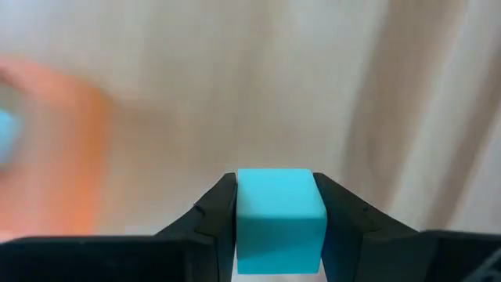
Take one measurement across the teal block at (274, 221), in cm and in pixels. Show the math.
Real size ~ 3.0 cm
Edges: (236, 221), (326, 221)
Apparent size = 326 - 236 = 90 px
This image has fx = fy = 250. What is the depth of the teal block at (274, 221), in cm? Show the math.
Depth = focal length * real size / apparent size = 250 * 3.0 / 90 = 8.3 cm
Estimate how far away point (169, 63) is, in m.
0.15
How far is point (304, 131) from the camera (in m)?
0.16
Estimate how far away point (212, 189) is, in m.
0.09
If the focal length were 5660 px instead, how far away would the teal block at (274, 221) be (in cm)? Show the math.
Depth = focal length * real size / apparent size = 5660 * 3.0 / 90 = 188.7 cm
